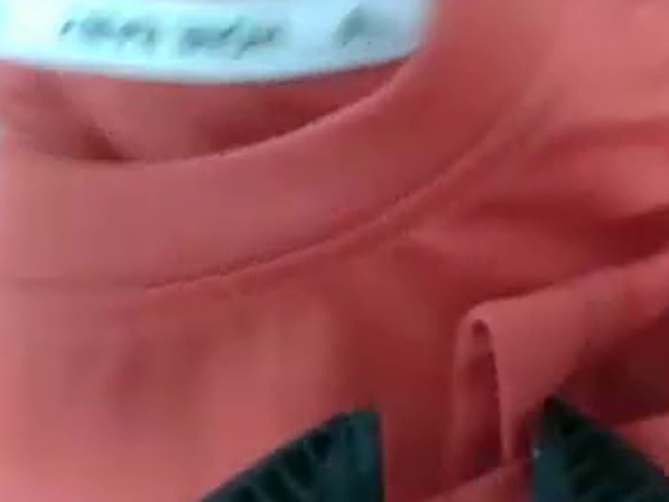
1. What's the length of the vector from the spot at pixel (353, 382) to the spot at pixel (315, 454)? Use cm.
1.2
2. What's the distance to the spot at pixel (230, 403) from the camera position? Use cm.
12.9
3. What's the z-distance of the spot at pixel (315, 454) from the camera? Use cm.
11.6
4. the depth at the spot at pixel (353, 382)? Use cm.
12.5
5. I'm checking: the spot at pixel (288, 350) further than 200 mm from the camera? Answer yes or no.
No.
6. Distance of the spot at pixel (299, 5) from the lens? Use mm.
122
